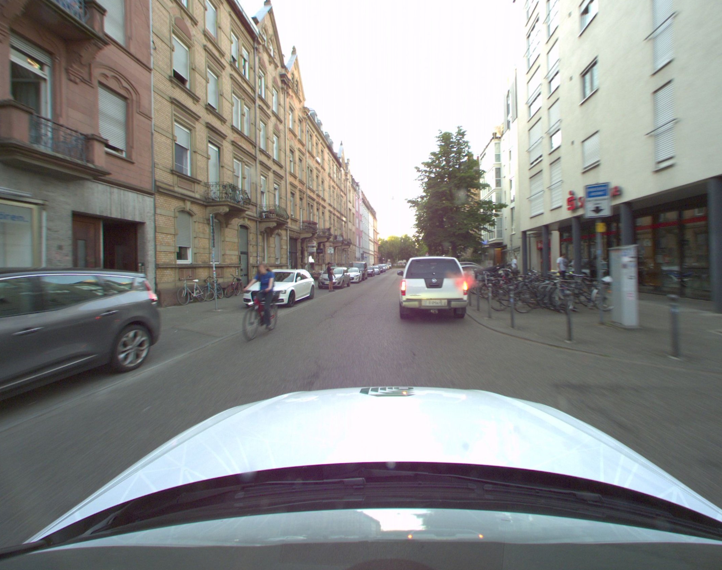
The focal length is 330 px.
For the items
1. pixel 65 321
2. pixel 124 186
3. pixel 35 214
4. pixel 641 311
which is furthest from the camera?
pixel 124 186

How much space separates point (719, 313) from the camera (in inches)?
272

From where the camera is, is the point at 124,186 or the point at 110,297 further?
the point at 124,186

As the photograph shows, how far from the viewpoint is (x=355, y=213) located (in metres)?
61.7

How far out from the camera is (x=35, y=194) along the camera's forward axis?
8.44 meters

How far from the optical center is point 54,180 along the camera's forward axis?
8839mm

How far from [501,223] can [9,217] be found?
118 ft

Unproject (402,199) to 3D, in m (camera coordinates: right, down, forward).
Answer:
(3.86, -7.68, 29.24)

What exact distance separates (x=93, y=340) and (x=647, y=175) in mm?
13437

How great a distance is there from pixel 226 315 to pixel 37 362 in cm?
698

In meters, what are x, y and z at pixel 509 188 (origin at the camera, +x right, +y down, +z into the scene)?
(14.08, -9.04, 29.58)

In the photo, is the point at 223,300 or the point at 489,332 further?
the point at 223,300

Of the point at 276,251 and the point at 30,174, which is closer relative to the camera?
the point at 30,174

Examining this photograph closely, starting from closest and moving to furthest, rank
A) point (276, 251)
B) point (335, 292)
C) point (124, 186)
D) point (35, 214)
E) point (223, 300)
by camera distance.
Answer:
1. point (35, 214)
2. point (124, 186)
3. point (223, 300)
4. point (335, 292)
5. point (276, 251)

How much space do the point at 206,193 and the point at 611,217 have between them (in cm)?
1804

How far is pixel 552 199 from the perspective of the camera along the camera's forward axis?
1534cm

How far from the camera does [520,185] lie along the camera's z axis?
19325 mm

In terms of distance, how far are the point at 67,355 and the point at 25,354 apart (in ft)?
1.36

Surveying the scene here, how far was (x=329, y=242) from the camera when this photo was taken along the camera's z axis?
39851mm

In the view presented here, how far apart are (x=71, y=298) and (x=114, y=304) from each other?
2.01 feet

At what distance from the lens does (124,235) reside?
11.9 metres

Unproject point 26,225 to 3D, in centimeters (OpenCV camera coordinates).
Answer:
(-813, -148, 853)

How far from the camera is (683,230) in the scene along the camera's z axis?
10011mm
